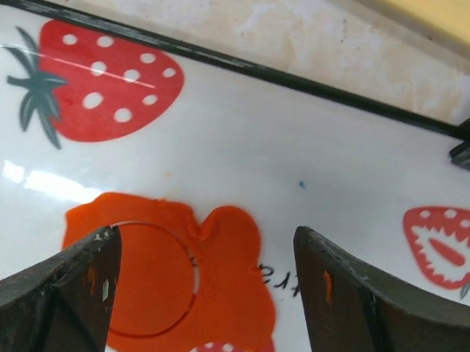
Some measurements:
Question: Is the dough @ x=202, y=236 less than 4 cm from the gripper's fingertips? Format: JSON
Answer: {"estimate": false}

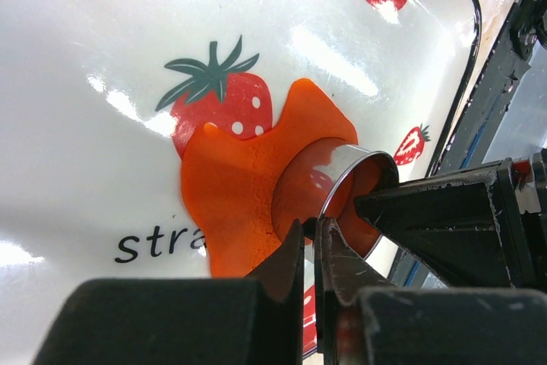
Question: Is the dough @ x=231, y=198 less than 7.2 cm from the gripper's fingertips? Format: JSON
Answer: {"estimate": true}

